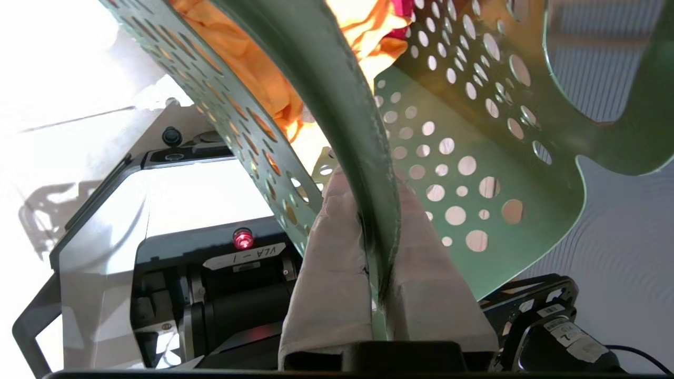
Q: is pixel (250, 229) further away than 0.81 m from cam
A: no
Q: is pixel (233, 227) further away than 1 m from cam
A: no
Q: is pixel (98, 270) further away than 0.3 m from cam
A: yes
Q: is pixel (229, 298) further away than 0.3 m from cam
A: yes
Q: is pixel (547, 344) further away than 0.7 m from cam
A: no
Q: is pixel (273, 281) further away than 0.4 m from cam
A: yes
